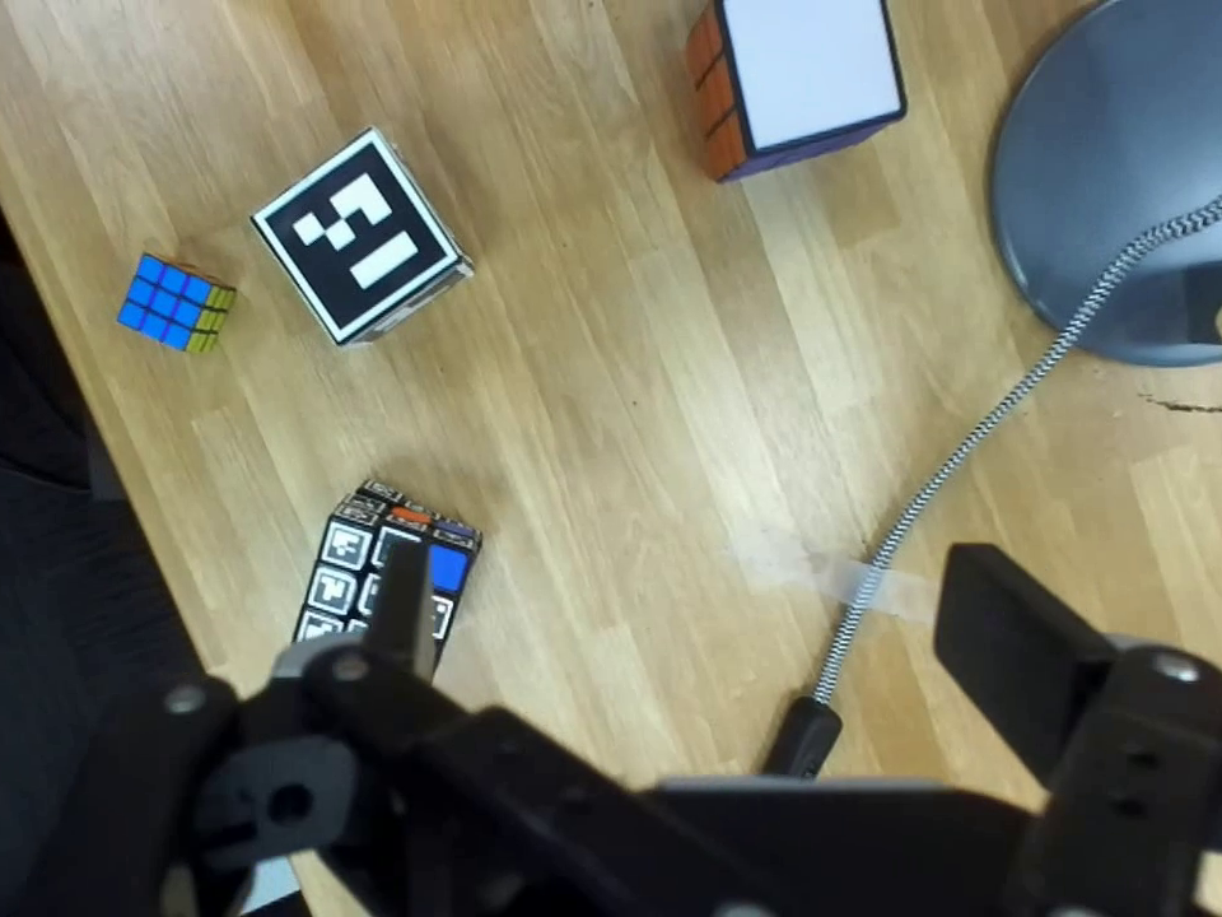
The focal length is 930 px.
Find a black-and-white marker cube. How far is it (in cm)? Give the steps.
Position in the image: (359, 240)
Opposite edges: (313, 171), (409, 314)
Size in the image = √((409 - 313)² + (314 - 171)²) = 172 px
Actual size ≈ 5.9 cm
Depth = focal length × actual size / size in the image = 930 × 5.9 / 172 = 31.9 cm
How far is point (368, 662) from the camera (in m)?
0.116
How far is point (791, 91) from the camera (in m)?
0.312
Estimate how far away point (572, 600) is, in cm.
39.8
